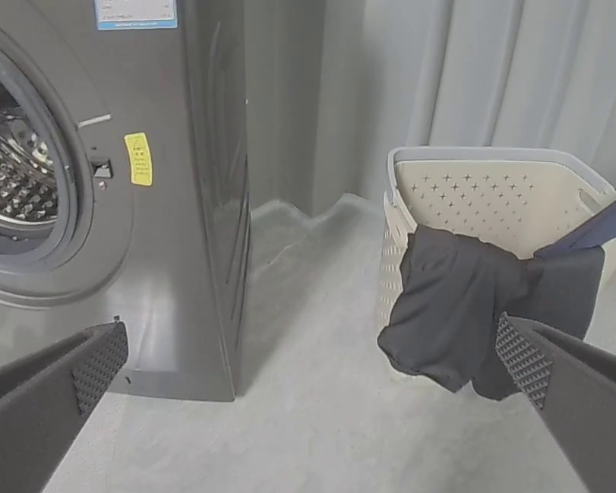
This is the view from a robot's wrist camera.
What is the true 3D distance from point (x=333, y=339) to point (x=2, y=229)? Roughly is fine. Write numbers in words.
Sixty centimetres

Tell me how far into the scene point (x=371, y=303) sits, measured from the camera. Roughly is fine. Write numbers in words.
Eighty-six centimetres

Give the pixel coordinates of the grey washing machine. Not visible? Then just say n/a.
(x=33, y=79)

